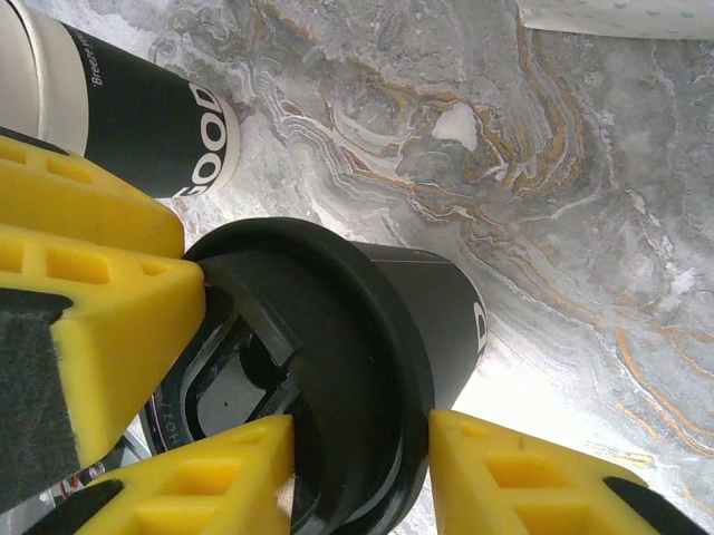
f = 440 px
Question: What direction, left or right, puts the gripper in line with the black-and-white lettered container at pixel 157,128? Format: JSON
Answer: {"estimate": "left"}

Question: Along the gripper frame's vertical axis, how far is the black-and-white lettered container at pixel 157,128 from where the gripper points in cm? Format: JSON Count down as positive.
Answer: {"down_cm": -4.5}

